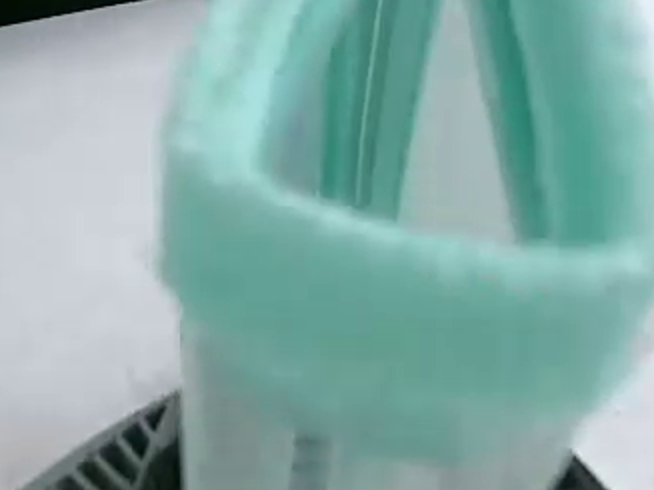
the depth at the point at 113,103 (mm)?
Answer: Around 306 millimetres.
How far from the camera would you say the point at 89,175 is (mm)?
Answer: Around 287 millimetres.
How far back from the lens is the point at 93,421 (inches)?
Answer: Around 9.4 inches.
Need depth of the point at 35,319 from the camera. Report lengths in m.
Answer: Around 0.255 metres.
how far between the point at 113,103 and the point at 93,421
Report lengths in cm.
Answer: Around 11.7 centimetres.
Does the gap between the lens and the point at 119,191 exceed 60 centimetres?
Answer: No.
